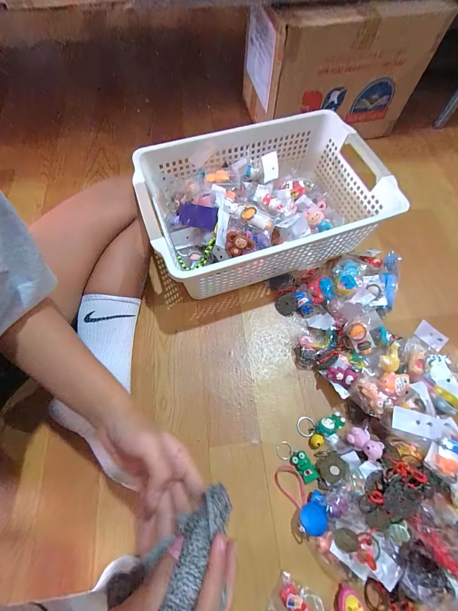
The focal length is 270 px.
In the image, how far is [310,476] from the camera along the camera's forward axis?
40.3cm

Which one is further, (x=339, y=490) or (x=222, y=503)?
(x=339, y=490)

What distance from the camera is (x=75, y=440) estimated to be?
418mm

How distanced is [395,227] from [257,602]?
0.70 meters

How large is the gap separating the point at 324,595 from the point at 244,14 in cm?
100.9

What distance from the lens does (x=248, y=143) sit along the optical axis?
538mm

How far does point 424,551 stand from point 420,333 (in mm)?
298

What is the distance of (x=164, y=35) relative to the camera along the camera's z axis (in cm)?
53.6

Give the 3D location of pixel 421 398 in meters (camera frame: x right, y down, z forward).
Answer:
(0.290, 0.140, 0.402)

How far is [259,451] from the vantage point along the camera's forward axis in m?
0.42

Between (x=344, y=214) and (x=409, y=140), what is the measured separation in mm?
437

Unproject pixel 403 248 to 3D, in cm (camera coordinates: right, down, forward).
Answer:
(38.3, -12.6, 58.7)

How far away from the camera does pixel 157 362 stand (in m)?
0.48

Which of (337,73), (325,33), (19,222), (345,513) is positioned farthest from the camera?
(337,73)

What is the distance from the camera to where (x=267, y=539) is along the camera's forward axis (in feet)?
1.22

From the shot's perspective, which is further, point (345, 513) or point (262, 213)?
point (262, 213)

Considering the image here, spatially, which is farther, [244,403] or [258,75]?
[258,75]

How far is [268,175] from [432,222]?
1.168 ft

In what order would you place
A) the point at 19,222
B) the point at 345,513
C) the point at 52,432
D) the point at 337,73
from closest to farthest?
the point at 19,222 < the point at 345,513 < the point at 52,432 < the point at 337,73

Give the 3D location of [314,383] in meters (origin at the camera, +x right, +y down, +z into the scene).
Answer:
(0.151, 0.137, 0.470)

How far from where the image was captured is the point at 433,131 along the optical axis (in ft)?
2.54

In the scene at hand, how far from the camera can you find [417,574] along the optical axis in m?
0.33

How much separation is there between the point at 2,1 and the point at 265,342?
2.336 ft
